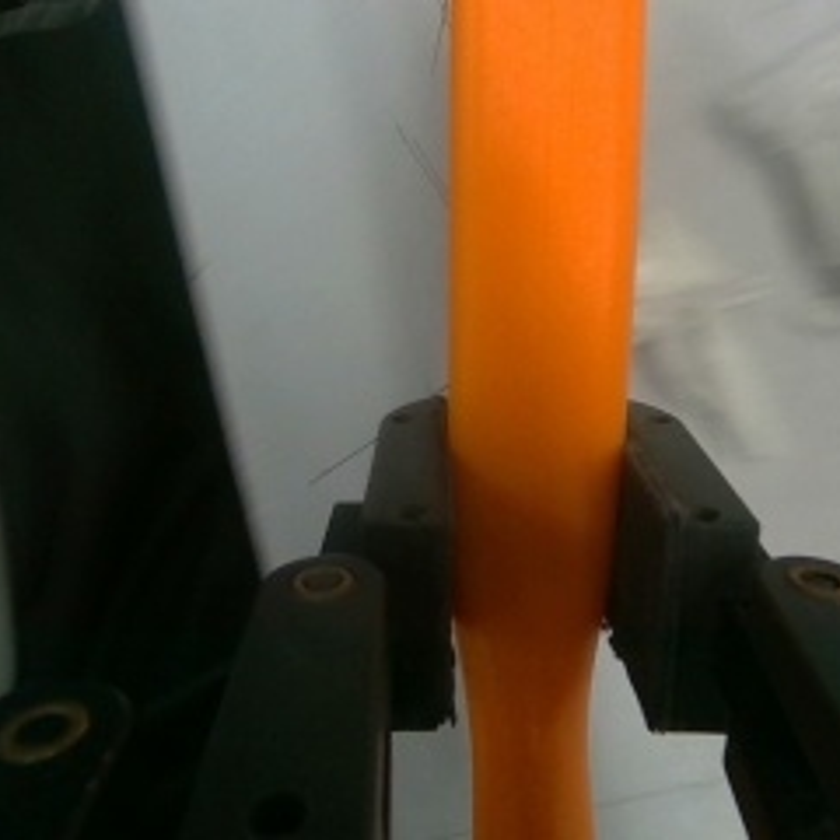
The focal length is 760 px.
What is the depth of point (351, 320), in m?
0.19
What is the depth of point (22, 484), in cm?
28.2
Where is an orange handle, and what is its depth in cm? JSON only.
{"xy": [547, 54], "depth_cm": 8.0}
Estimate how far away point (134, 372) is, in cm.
28.8
